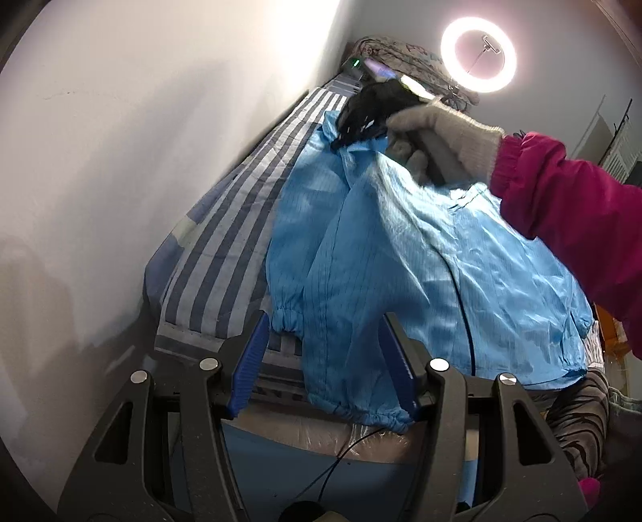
camera-to-point at <183, 243> distance	0.23m
the point at <459, 166> to the point at <183, 243> dist	0.28m
depth reading for the point at <161, 109>	0.15m
